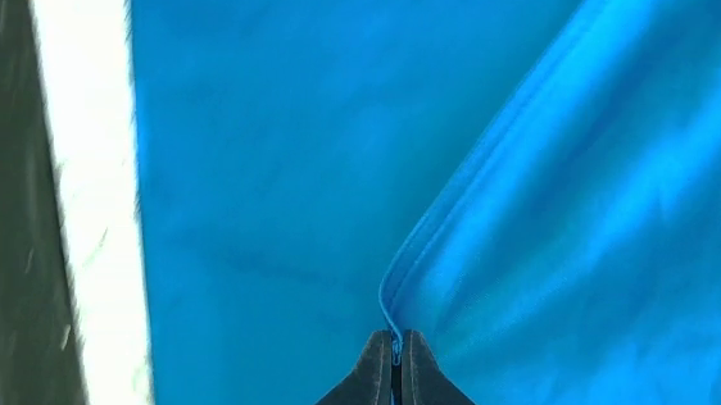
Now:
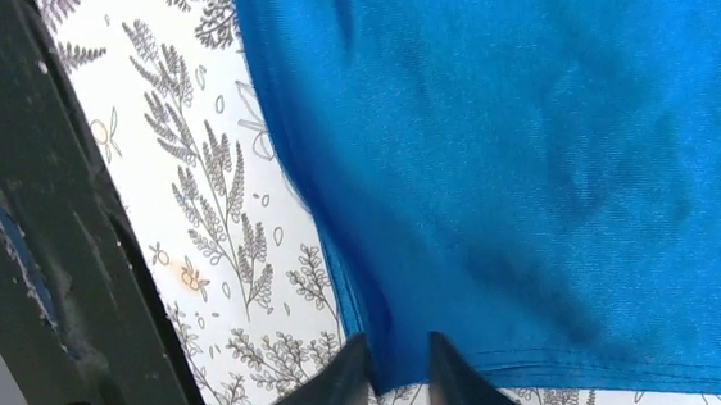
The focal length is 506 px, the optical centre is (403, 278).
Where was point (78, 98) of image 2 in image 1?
[84, 362]
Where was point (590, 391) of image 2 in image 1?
out of view
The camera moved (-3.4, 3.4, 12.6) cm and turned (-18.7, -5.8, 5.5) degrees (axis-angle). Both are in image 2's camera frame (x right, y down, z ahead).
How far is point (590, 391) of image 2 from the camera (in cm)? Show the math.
Match in image 1: out of view, so can't triangulate
Estimated depth ≈ 16.3 cm
